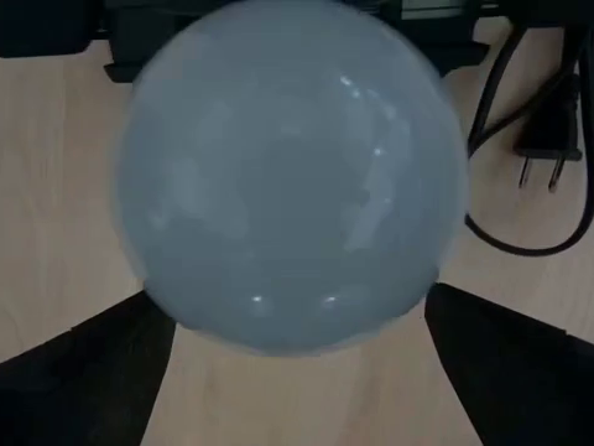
The bulb within 9.1 cm of the fingers' ends? True or false? true
Estimate the camera's range to the plug at (548,136). Roughly is fine. 19 cm
In the image from the wrist camera, what shift lines the gripper up on the plug at (548,136)? Roughly is fine. right by 13 cm, up by 3 cm
